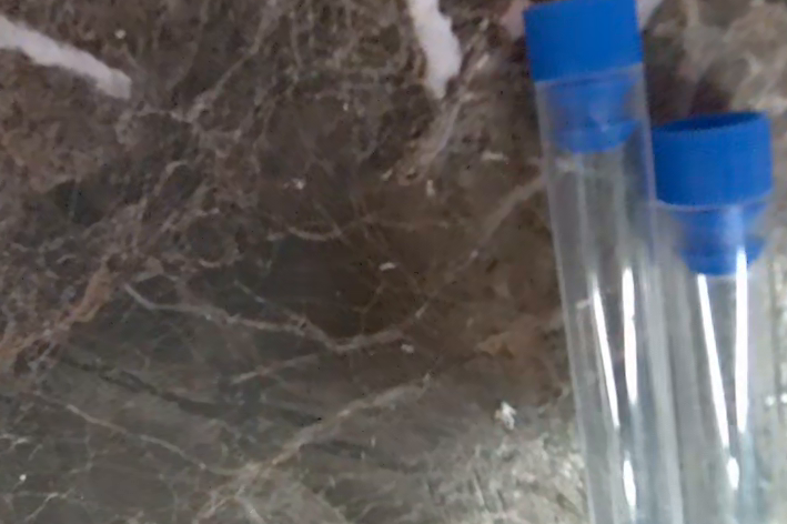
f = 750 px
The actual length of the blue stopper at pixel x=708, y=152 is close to 2.3 centimeters.
